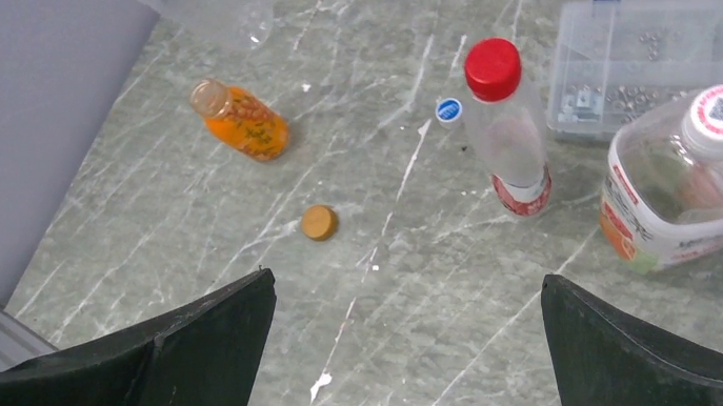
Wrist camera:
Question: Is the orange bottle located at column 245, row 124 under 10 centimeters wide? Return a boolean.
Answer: true

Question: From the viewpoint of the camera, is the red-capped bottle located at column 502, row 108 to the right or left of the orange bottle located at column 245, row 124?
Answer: right

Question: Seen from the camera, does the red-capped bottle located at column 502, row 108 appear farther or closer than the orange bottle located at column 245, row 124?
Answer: closer

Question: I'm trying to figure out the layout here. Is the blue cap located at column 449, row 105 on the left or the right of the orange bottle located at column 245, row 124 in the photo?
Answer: right

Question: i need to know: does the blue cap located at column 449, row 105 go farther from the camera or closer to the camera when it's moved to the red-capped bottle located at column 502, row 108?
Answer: closer

